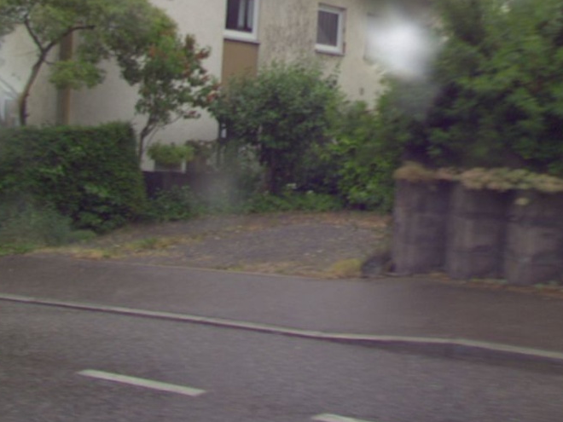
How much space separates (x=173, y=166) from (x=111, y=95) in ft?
8.84

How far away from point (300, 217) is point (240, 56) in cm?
578

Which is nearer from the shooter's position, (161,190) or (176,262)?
(176,262)

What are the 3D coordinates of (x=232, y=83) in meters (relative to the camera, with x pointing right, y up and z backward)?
(-0.94, 2.41, -16.35)

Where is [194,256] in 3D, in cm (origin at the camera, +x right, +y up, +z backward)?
(-106, -53, -1060)

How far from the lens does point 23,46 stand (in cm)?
1620

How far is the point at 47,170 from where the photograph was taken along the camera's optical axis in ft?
39.0

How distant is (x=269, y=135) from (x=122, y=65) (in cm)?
326

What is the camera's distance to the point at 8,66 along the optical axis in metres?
16.4

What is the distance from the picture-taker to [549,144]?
24.3 feet

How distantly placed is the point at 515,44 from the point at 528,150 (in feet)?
3.04

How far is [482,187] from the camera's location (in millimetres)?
7527

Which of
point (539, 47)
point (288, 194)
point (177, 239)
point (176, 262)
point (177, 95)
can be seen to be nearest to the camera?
point (539, 47)

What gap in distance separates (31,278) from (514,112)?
7160 mm

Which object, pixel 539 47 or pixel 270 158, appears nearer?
pixel 539 47

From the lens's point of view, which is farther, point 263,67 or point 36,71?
point 263,67

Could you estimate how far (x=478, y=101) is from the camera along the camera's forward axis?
7630mm

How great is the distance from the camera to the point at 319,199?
1557cm

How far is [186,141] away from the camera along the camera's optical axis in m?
15.0

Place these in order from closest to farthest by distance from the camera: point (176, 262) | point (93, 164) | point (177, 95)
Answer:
point (176, 262)
point (93, 164)
point (177, 95)

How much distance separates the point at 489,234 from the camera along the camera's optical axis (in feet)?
25.0

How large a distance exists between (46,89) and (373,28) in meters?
9.39

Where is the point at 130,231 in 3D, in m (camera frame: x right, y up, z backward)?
(-2.27, -0.29, -12.98)
